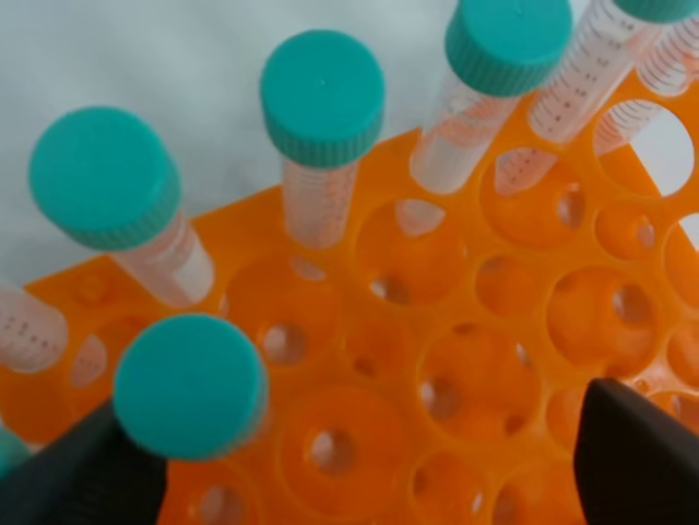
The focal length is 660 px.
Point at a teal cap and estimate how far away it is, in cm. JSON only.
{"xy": [321, 84], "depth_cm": 9.2}
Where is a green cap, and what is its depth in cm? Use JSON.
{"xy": [506, 44], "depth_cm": 10.4}
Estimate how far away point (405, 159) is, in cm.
16.4
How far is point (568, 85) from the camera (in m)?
0.154
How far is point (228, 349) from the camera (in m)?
0.092
